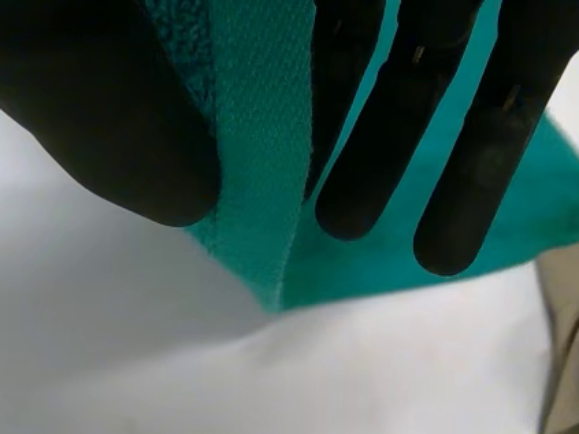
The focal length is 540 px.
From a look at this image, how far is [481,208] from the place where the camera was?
0.119 meters

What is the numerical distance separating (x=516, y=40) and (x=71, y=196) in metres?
0.153

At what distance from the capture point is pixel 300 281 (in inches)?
9.12

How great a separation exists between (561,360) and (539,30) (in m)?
0.238

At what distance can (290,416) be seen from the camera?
0.212 meters

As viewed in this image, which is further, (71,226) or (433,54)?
(71,226)

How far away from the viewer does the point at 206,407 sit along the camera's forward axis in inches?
7.75

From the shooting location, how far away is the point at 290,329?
224 millimetres

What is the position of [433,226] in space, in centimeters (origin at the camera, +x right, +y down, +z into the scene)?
(3.2, 0.2, 12.1)

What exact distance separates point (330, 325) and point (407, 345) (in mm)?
44

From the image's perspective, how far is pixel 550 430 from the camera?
0.273 meters

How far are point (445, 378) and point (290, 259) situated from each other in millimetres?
99

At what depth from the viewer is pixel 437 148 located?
11.75 inches

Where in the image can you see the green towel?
(256,137)

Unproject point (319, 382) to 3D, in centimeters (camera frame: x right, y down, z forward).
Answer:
(1.3, 7.0, 22.4)

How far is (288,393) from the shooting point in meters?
0.215

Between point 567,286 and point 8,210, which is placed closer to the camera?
point 8,210
